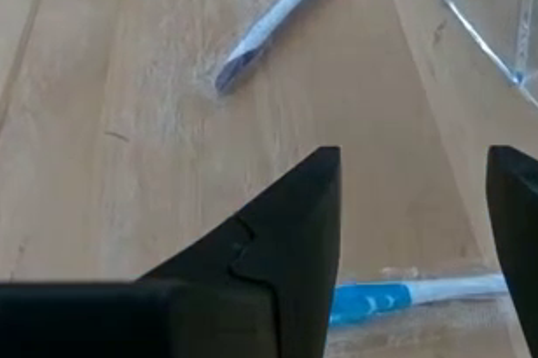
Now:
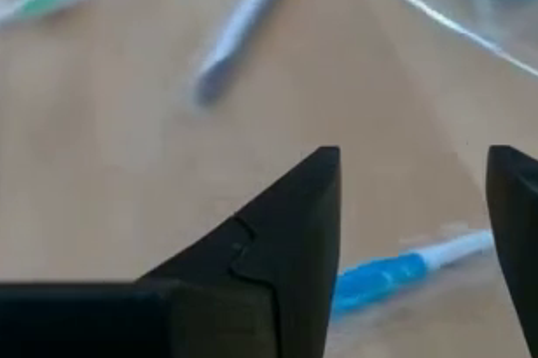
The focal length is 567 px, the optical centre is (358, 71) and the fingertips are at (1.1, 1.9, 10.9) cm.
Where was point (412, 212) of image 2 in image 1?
[402, 241]
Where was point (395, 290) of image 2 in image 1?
[376, 316]
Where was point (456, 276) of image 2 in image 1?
[435, 314]
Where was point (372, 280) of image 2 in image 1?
[355, 302]
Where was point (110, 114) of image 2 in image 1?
[129, 82]
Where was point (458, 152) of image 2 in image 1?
[459, 189]
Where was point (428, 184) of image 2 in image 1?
[424, 216]
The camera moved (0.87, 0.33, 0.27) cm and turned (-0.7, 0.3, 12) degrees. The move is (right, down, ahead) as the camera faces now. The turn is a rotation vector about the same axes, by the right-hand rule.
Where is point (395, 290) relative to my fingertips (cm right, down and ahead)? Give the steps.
Same point in image 1: (376, 316)
Lens distortion: small
With the camera's turn undone = (376, 316) rotated by (0.7, -0.3, -12) degrees = (423, 299)
Parallax in x = 423 − 395 = 28 px
Pixels from centre = 423 − 358 = 65 px
Depth = (focal length × move right − pixels from centre × move ahead) ÷ parallax = (567 × 0.87 − 65 × 0.27) ÷ 28 = (493.29 − 17.55) ÷ 28 = 475.74 ÷ 28 = 17.0 cm
Right of the camera = (x − centre x) × depth ÷ focal length = (395 − 358) × 17.0 ÷ 567 = 1.1 cm
Down from the camera = (y − centre y) × depth ÷ focal length = (290 − 71) × 17.0 ÷ 567 = 6.6 cm
From the fingertips = (right, down, depth) − fingertips = (1.1, 6.6, 17.0) − (1.1, 1.9, 10.9) = (0.0, 4.7, 6.1) cm
Is that point where the fingertips would close? no
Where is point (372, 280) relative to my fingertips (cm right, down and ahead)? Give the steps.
Same point in image 1: (355, 302)
Lens distortion: small
With the camera's turn undone = (355, 302) rotated by (0.7, -0.3, -12) degrees = (399, 290)
Parallax in x = 399 − 372 = 27 px
Pixels from centre = 399 − 358 = 41 px
Depth = (focal length × move right − pixels from centre × move ahead) ÷ parallax = (567 × 0.87 − 41 × 0.27) ÷ 27 = (493.29 − 11.07) ÷ 27 = 482.22 ÷ 27 = 17.9 cm
Right of the camera = (x − centre x) × depth ÷ focal length = (372 − 358) × 17.9 ÷ 567 = 0.4 cm
Down from the camera = (y − centre y) × depth ÷ focal length = (280 − 71) × 17.9 ÷ 567 = 6.6 cm
From the fingertips = (right, down, depth) − fingertips = (0.4, 6.6, 17.9) − (1.1, 1.9, 10.9) = (-0.7, 4.7, 7.0) cm
Is that point where the fingertips would close? no
